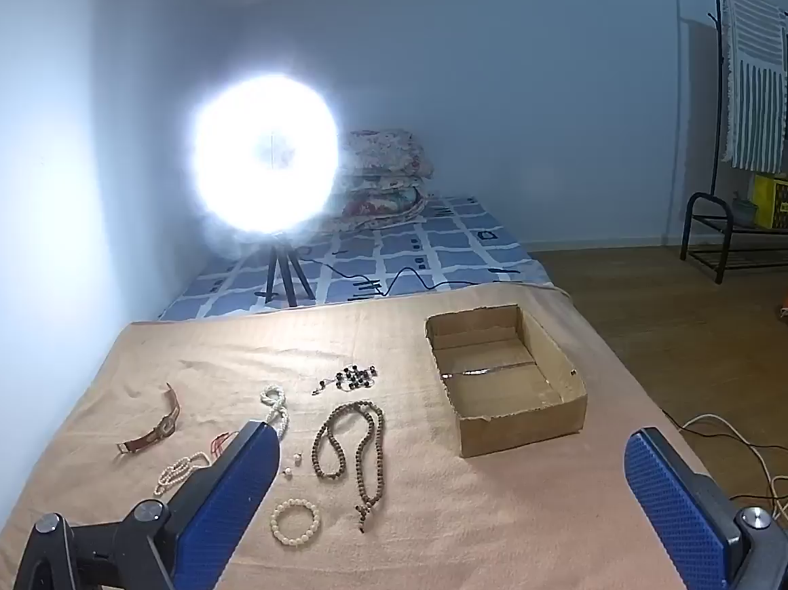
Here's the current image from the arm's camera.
To shove the box at column 514, row 390 toward the middle of the image, which side of it do you press on, left or right? right
Measured horizontally, which side edge of the photo is a longer distance from the brown watch strap at column 167, row 424: right or left? right
